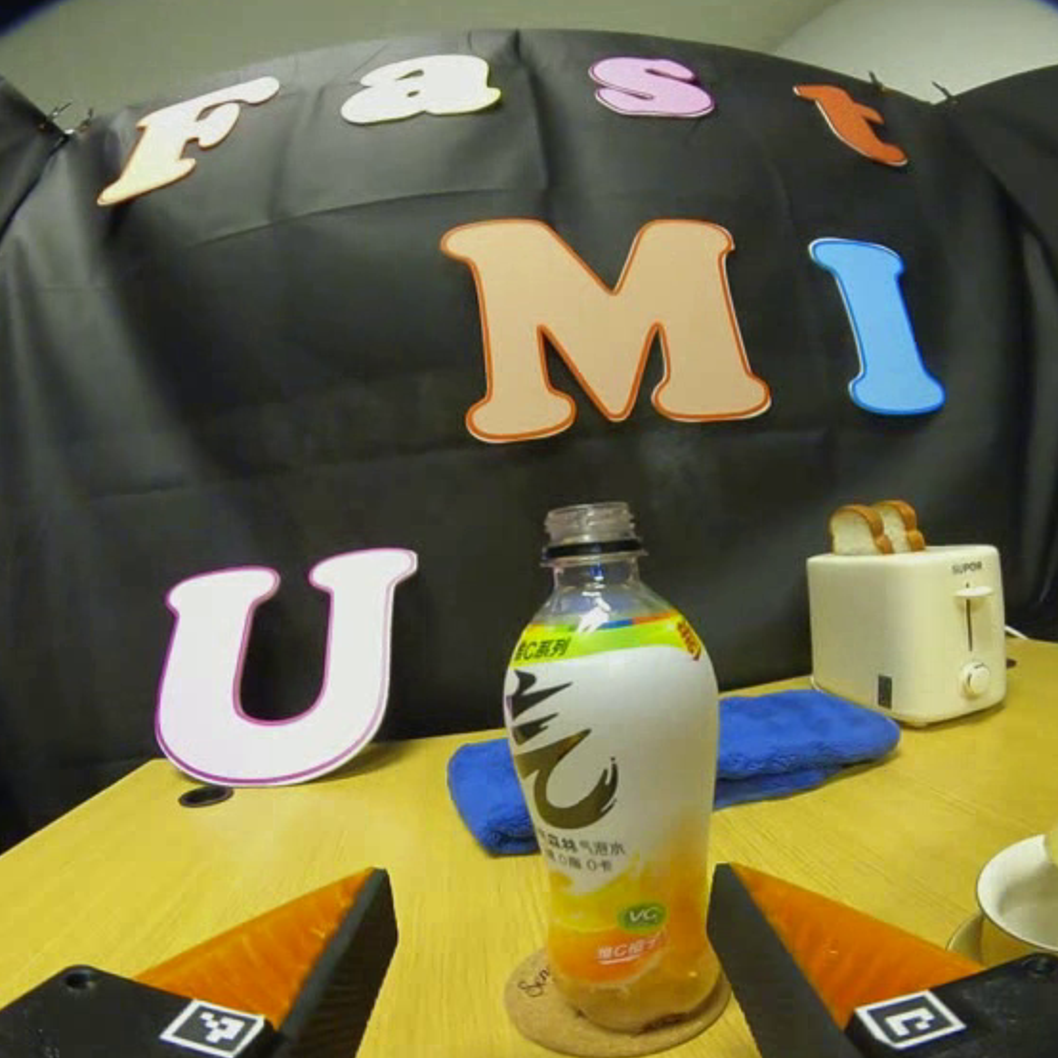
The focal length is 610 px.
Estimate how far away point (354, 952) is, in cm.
10.8
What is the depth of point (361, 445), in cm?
62.0
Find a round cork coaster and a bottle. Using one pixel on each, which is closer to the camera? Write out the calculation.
Round cork coaster: at (543, 1015), depth ≈ 18.7 cm
Bottle: at (612, 680), depth ≈ 14.6 cm
Depths: 14.6 < 18.7
Closer to the camera: bottle
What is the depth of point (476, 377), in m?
0.630
